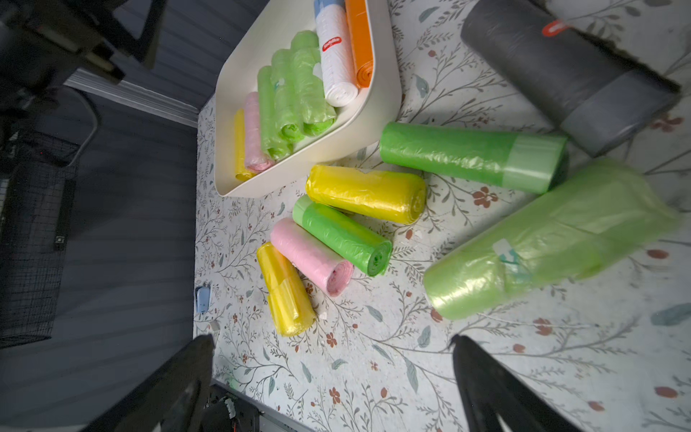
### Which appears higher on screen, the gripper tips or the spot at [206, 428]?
The gripper tips.

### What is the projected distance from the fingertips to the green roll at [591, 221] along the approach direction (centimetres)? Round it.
7

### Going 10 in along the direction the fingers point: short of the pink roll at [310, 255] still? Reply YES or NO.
NO.

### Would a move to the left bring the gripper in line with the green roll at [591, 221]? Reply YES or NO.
NO.

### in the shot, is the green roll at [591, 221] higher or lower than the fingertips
Higher.

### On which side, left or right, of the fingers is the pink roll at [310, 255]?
left

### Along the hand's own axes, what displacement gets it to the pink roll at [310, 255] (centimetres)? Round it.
left by 3, down by 10, forward by 19

